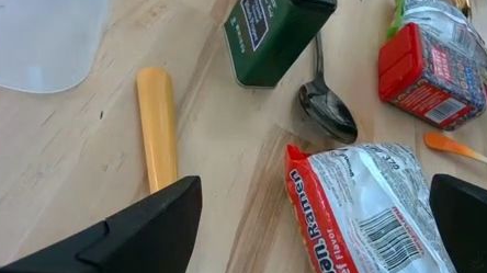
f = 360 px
**Question:** Which gripper-frame move puts the fingers right at the ramen packet @ column 370, row 228 (centimeters)? Just the number. Count left and down and forward as positive.
**Answer:** (-3.5, 5.9, 6.2)

